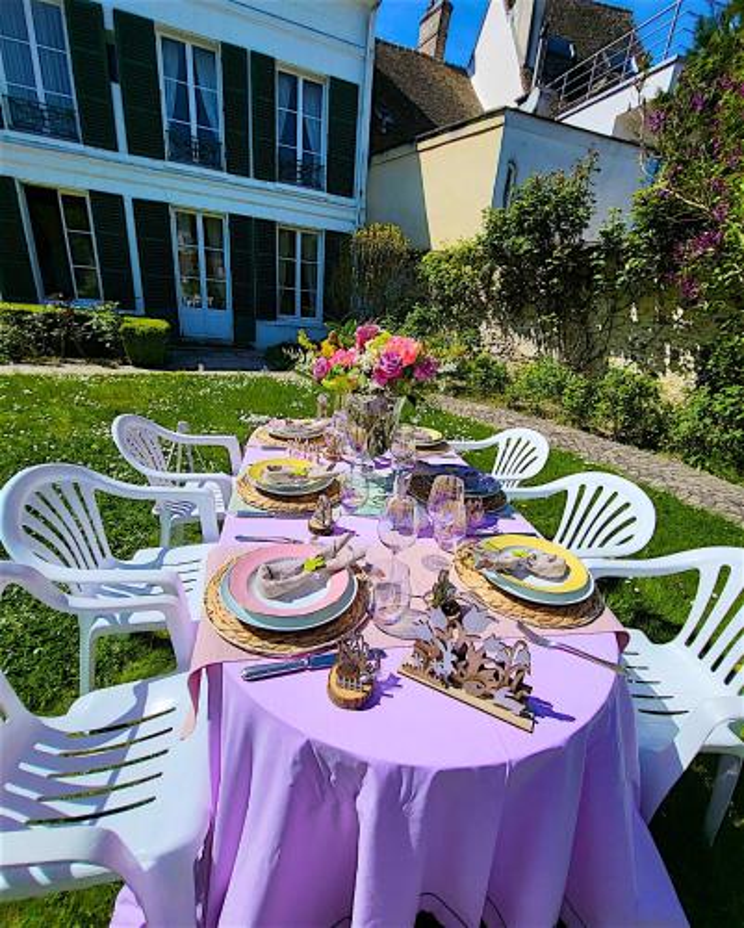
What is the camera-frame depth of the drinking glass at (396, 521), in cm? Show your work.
Edges: (401, 494), (394, 555)
True size parallel to the image plane ≈ 21.5 cm
Apparent size = √((401 − 394)² + (555 − 494)²) = 61 px
Focal length ≈ 480 px
Depth = focal length × true size / apparent size = 480 × 21.5 / 61 = 169.2 cm
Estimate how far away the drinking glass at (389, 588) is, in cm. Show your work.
Edges: (391, 557), (391, 626)
True size parallel to the image plane ≈ 19.5 cm
Apparent size = 626 − 557 = 69 px
Depth = focal length × true size / apparent size = 480 × 19.5 / 69 = 135.7 cm
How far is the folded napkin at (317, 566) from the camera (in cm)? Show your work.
Edges: (256, 589), (364, 549)
True size parallel to the image plane ≈ 35.2 cm
Apparent size = √((364 − 256)² + (589 − 549)²) = 115 px
Depth = focal length × true size / apparent size = 480 × 35.2 / 115 = 146.9 cm
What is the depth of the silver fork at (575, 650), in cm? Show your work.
Edges: (518, 629), (625, 673)
True size parallel to the image plane ≈ 31.6 cm
Apparent size = √((625 − 518)² + (673 − 629)²) = 116 px
Depth = focal length × true size / apparent size = 480 × 31.6 / 116 = 130.8 cm
